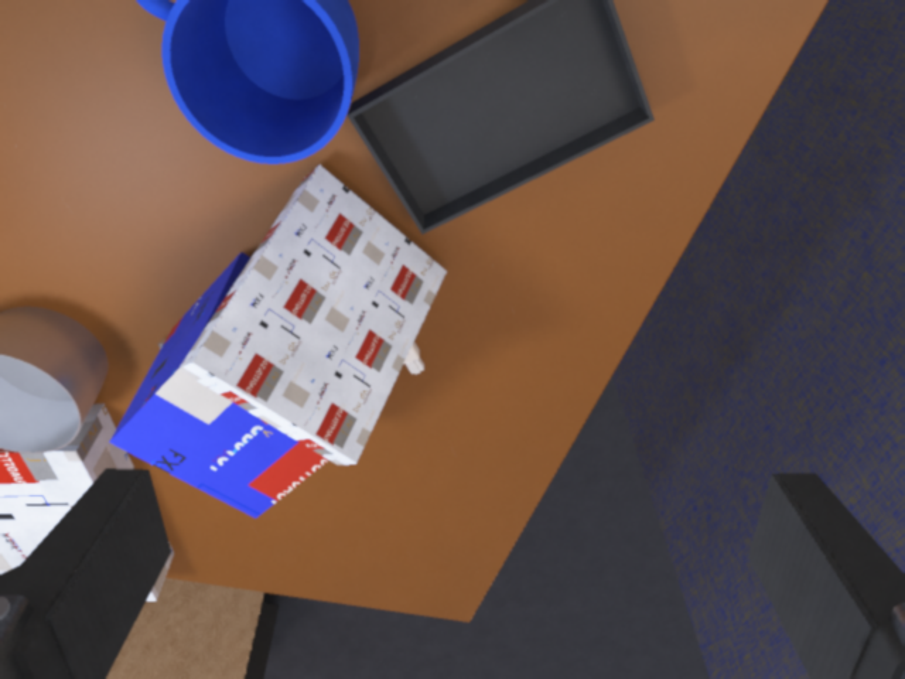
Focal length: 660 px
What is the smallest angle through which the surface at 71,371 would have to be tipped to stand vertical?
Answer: 3°.
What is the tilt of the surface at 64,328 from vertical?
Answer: 6°.
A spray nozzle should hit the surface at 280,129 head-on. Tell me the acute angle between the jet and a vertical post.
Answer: 87°.
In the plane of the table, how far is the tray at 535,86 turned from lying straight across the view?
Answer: 28°.
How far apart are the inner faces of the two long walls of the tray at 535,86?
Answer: 4 inches.
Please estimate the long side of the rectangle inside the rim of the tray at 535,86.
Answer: 6 inches.
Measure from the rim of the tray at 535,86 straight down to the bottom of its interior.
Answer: 1 inch.
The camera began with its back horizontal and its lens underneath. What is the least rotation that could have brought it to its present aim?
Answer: 37°.
